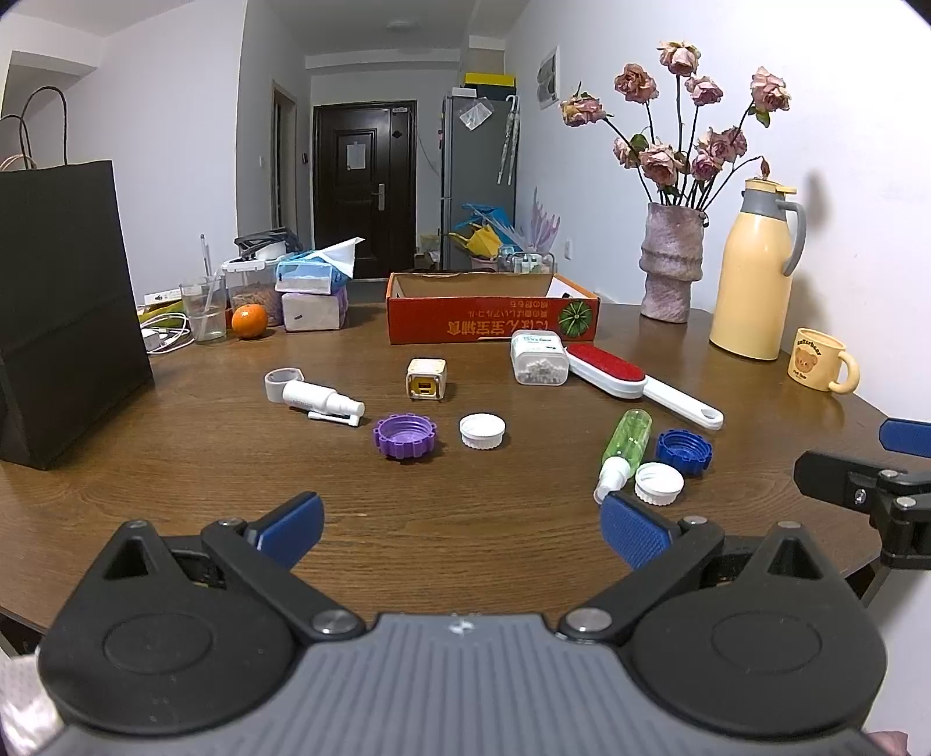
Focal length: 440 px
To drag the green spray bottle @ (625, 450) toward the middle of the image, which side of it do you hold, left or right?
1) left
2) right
1
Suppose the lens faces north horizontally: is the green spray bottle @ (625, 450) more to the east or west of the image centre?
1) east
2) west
1
